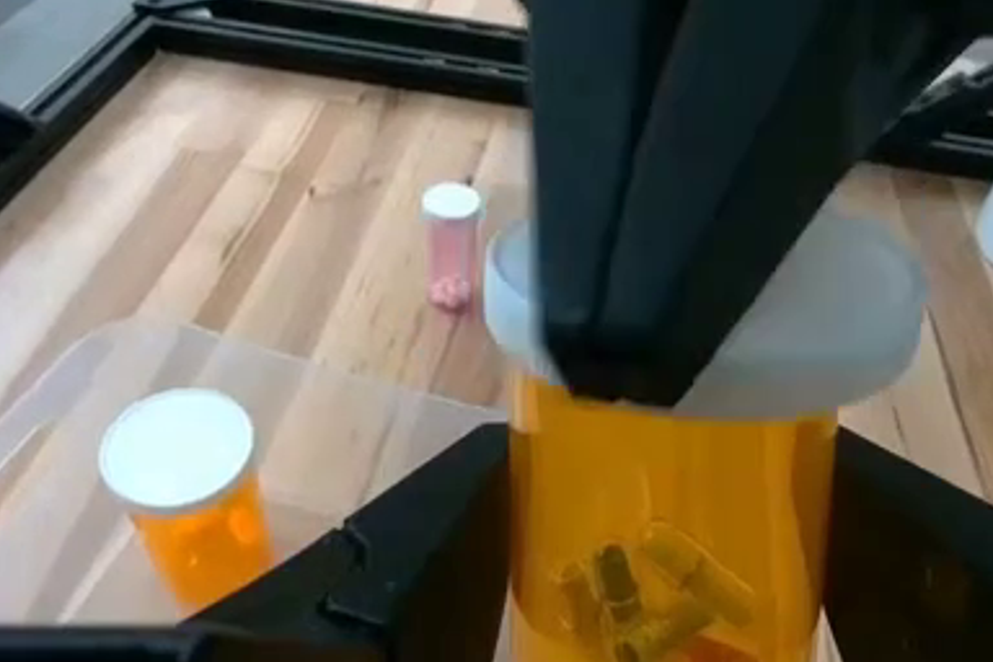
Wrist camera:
The breadth of the white cap seen at (179, 440) is about 5 centimeters.
In this photo, of the orange medicine bottle seen at (668, 497) and the white cap seen at (179, 440), the more distant one is the white cap.
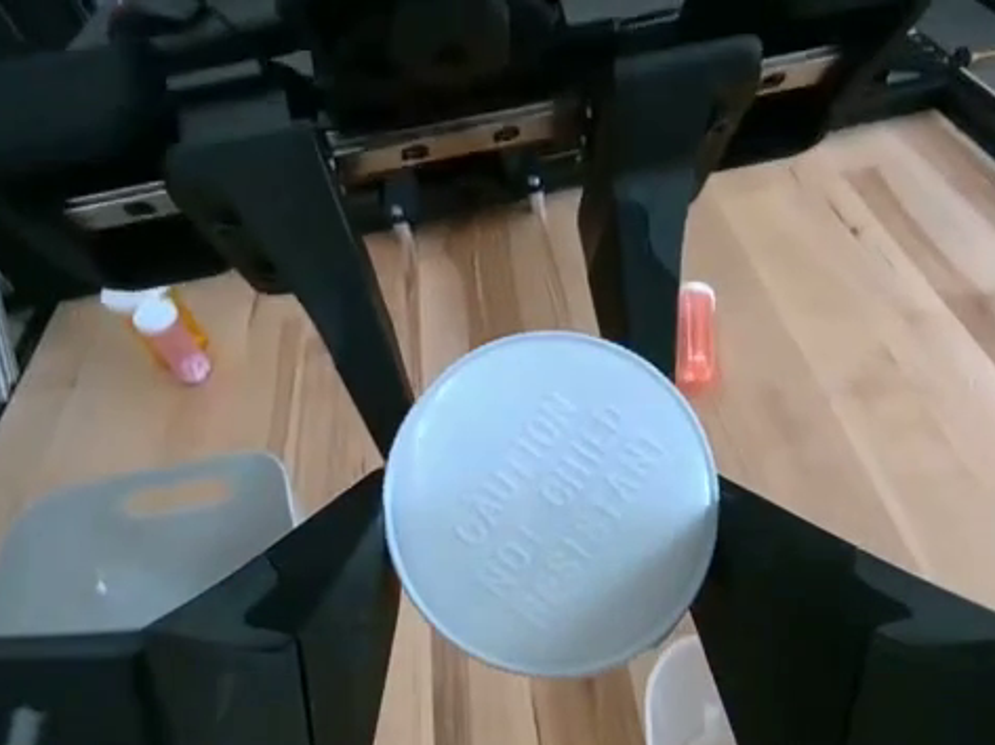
In this photo, of the white cap seen at (550, 474) and the pink bottle seen at (158, 323), the more distant one is the pink bottle.
